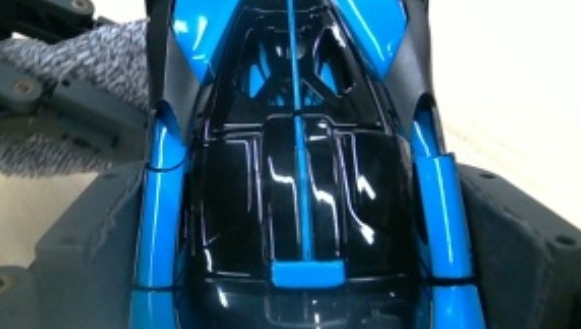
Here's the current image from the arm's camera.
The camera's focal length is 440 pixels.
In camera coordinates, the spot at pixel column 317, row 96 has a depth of 0.09m.
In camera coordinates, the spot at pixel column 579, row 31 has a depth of 0.26m.
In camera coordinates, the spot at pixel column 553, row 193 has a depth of 0.21m.
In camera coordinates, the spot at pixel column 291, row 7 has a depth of 0.09m.
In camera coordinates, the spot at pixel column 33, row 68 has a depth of 0.13m.
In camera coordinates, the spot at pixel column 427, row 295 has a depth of 0.08m.
